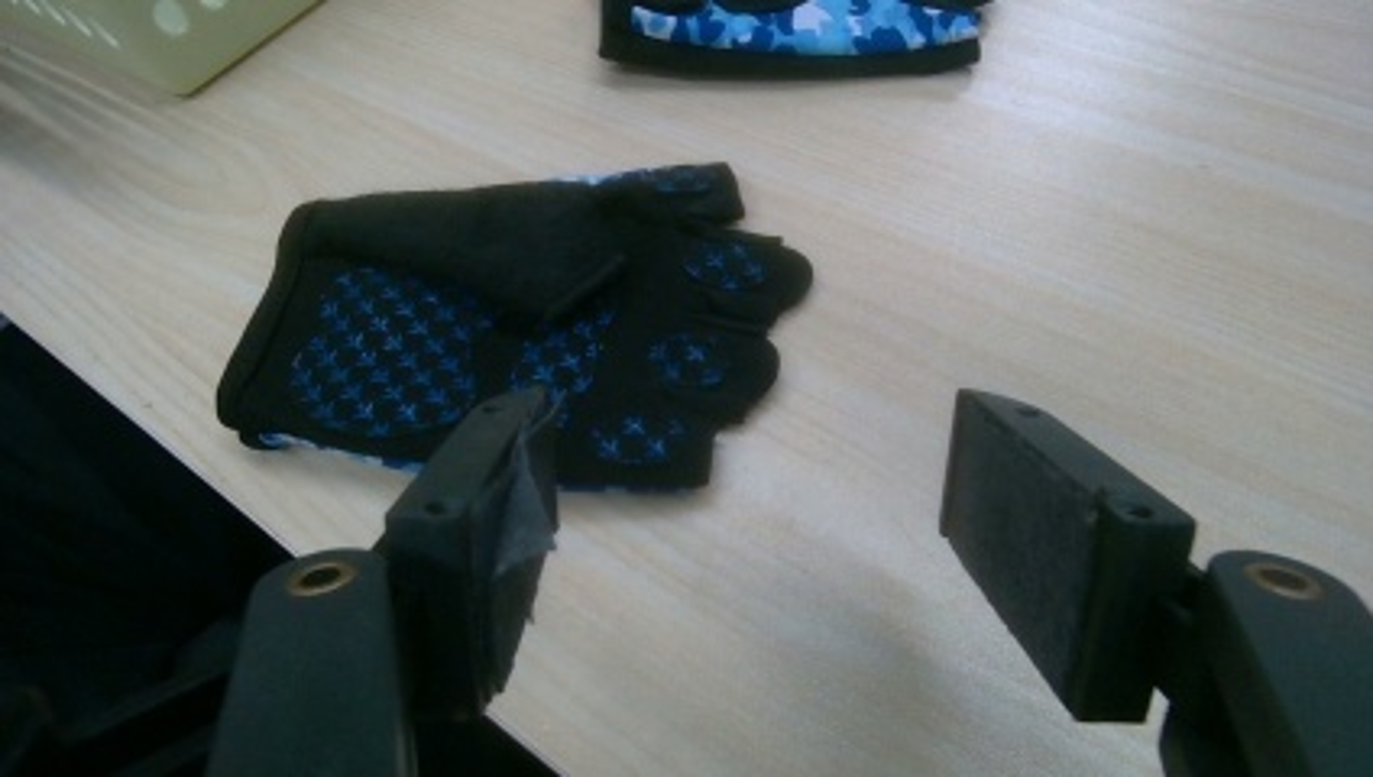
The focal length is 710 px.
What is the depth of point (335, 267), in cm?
16.9
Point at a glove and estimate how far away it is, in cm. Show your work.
Position in the image: (574, 286)
Opposite edges: (250, 326), (769, 326)
Span in the image = 769 - 250 = 519 px
Physical span ≈ 11.9 cm
Depth = focal length · physical span / span in the image = 710 · 11.9 / 519 = 16.3 cm
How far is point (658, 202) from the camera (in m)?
0.171
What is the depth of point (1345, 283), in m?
0.153
